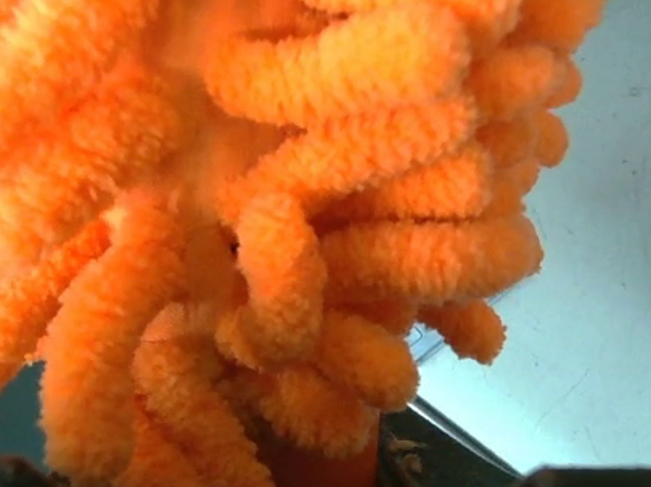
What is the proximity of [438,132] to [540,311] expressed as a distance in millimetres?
309

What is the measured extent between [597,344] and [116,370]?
0.325 metres

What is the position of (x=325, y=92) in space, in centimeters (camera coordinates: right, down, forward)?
(0.0, -1.5, 6.4)

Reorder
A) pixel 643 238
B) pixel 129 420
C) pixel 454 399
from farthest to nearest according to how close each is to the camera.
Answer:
1. pixel 454 399
2. pixel 643 238
3. pixel 129 420

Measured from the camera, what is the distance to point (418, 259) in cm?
7.1

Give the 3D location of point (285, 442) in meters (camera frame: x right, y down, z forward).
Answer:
(-0.005, 0.023, 0.073)

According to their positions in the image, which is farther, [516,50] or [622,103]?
[622,103]

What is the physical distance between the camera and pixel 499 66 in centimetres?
7.2

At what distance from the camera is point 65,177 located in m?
0.062

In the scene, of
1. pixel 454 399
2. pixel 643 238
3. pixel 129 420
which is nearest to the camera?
pixel 129 420

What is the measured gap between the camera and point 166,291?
6.8 cm

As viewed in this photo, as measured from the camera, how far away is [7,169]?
0.201ft

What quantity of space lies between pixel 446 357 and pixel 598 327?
0.272 ft

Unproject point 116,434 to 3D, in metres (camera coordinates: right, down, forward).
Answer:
(-0.021, 0.019, 0.061)

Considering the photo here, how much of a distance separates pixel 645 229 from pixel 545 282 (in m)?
0.056

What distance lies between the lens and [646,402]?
32.7cm

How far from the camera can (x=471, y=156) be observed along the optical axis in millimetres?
70

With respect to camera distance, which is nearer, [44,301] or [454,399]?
[44,301]

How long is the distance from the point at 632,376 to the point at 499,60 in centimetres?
30.8

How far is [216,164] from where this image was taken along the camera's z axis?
2.77 inches

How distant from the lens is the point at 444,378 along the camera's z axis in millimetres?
366

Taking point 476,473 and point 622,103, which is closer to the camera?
point 476,473

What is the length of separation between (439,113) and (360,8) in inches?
0.50
